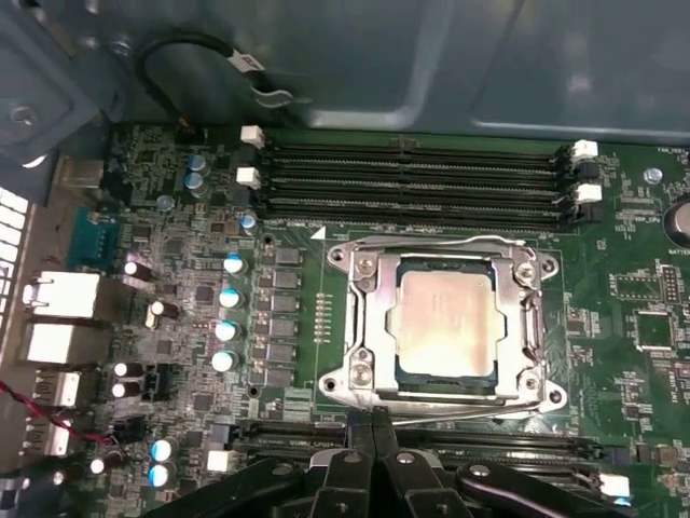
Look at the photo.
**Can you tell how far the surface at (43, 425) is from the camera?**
16.2 centimetres

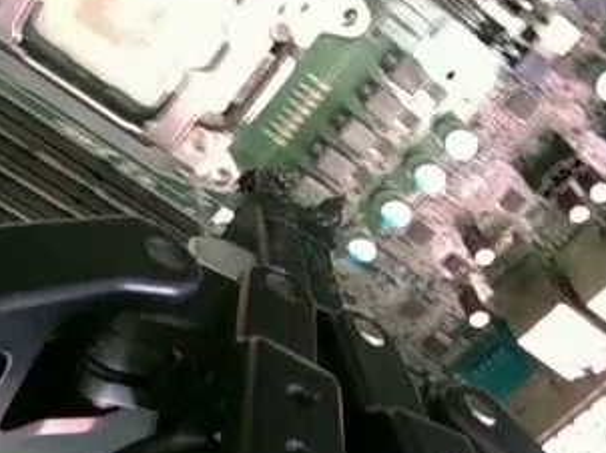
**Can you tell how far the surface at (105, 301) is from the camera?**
9.9 centimetres

